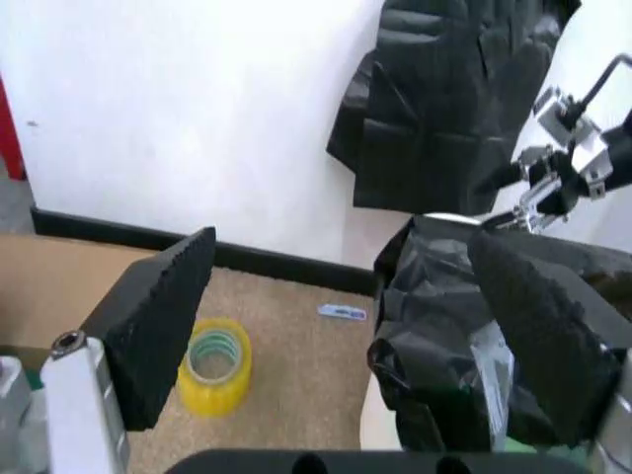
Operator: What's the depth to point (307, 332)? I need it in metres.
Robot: About 0.627 metres.
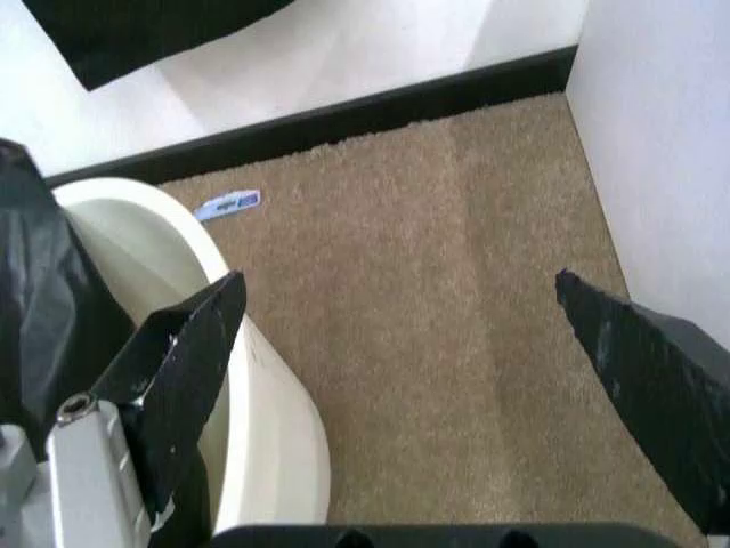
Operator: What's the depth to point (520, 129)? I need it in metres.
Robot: About 0.492 metres.
